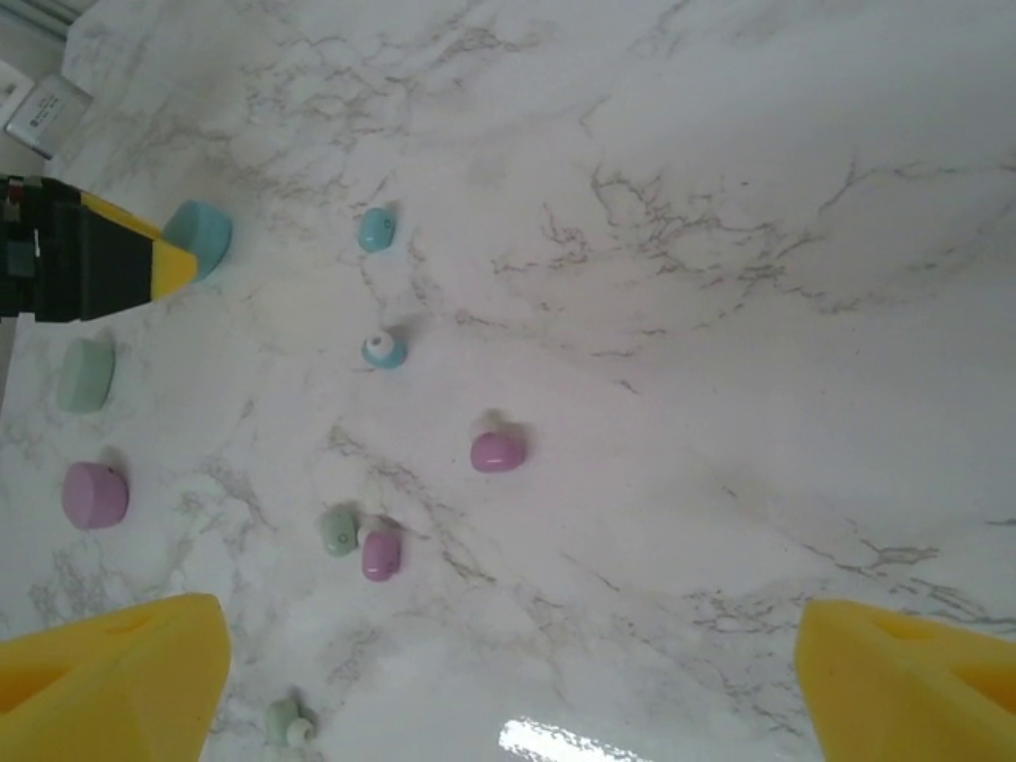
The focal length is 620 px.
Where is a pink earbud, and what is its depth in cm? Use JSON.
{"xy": [497, 451], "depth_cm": 24.1}
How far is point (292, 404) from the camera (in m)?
0.345
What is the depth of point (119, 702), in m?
0.070
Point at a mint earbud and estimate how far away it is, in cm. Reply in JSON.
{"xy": [338, 529], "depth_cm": 29.1}
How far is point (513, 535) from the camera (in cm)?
24.6
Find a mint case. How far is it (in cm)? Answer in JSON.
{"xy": [86, 375], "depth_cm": 47.4}
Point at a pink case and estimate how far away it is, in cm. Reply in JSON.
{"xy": [94, 494], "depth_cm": 42.6}
